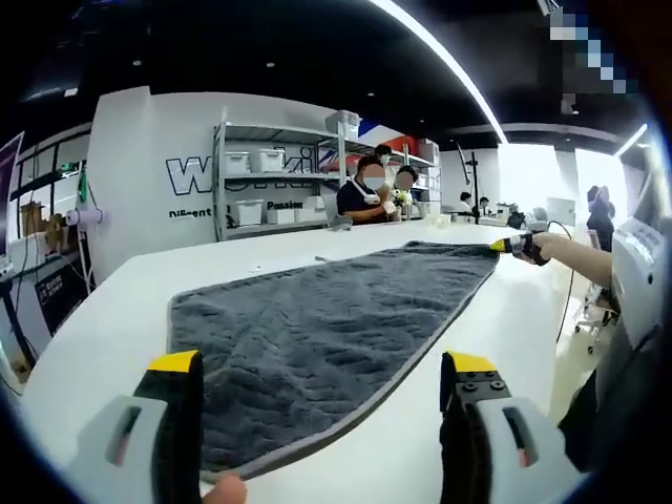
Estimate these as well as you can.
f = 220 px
From where the picture was taken, the dark grey towel @ (326,324) is about 26 cm away.
Checking the surface at (431,93) against the surface at (172,150), the one with less depth is the surface at (172,150).
Comparing the surface at (272,97) and the surface at (218,156), the more distant object is the surface at (272,97).
A straight line from the surface at (272,97) to the dark grey towel @ (326,324) would be 376 cm long.
